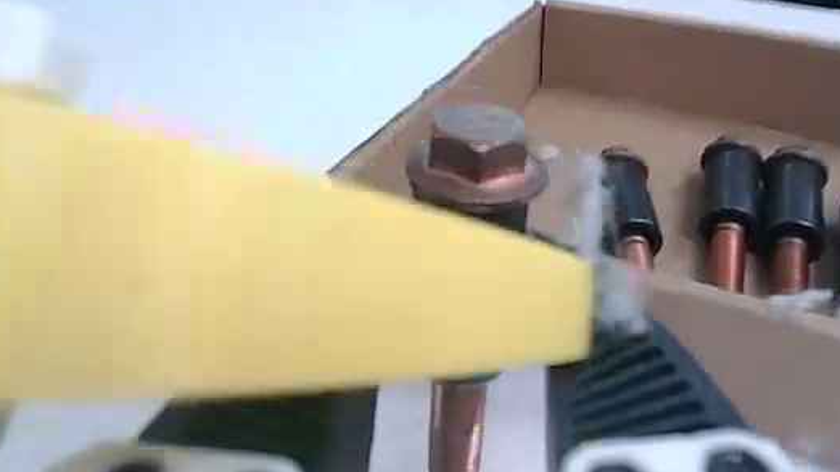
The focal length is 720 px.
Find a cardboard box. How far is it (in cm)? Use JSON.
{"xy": [731, 68], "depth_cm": 27.6}
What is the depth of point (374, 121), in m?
0.33
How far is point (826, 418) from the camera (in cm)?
15.8
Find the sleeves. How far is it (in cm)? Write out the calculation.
Location: (731, 176)
Edges: (704, 192), (760, 191)
Apparent size = √((760 - 704)² + (192 - 191)²) = 56 px
Real size ≈ 1.7 cm
Depth = focal length × real size / apparent size = 720 × 1.7 / 56 = 21.9 cm
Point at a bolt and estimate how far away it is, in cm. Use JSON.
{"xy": [477, 165], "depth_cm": 10.4}
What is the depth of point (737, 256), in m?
0.21
